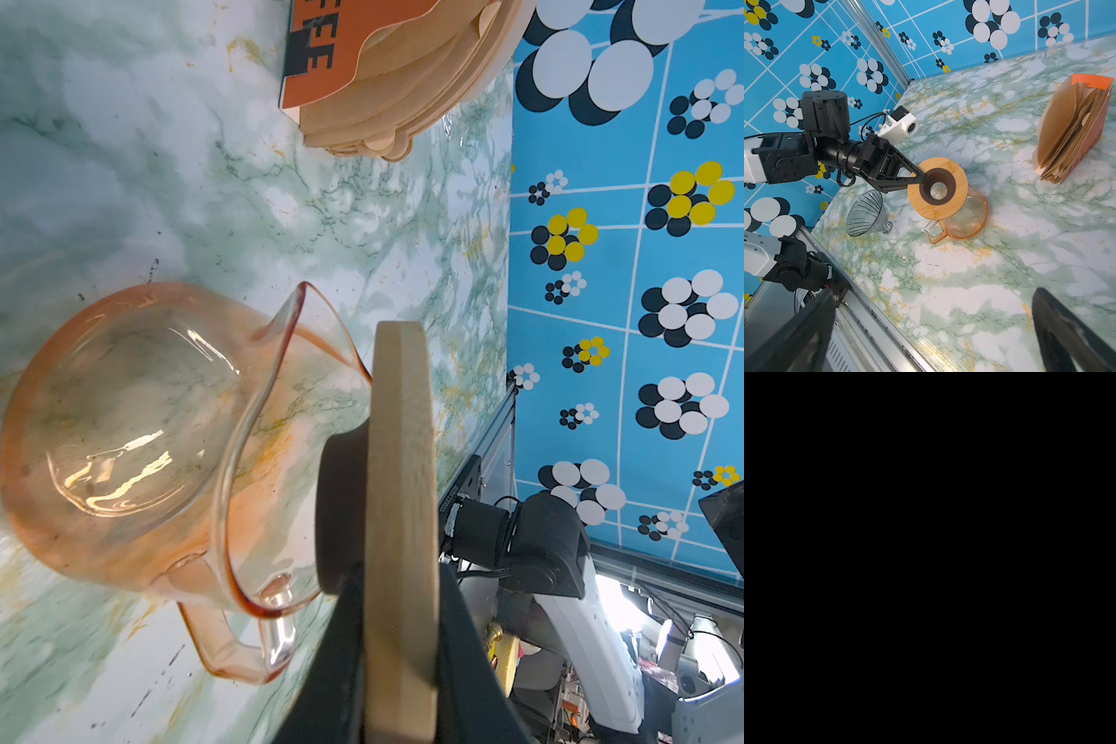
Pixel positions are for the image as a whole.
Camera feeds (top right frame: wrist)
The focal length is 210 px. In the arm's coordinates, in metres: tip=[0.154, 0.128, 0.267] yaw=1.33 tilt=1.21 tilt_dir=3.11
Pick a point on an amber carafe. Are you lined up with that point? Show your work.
Amber carafe: at (969, 219)
Going straight down, the gripper lands at: (1028, 340)
Gap right in the picture ≈ -0.057 m
Gap up in the picture ≈ 0.188 m
Picture right, in the arm's axes = (cos(yaw), sin(yaw)) = (cos(1.33), sin(1.33)) = (0.238, 0.971)
Picture up, in the arm's axes = (-sin(yaw), cos(yaw)) = (-0.971, 0.238)
Move = gap right · picture right + gap up · picture up = -0.057 · (0.238, 0.971) + 0.188 · (-0.971, 0.238) = (-0.196, -0.011) m
New position = tip + move = (0.154, 0.128) + (-0.196, -0.011) = (-0.042, 0.117) m
Length of the move = √((-0.196)² + (-0.011)²) = 0.196 m
Lined up (within 0.02 m)? 0.196 ≥ 0.02, so no
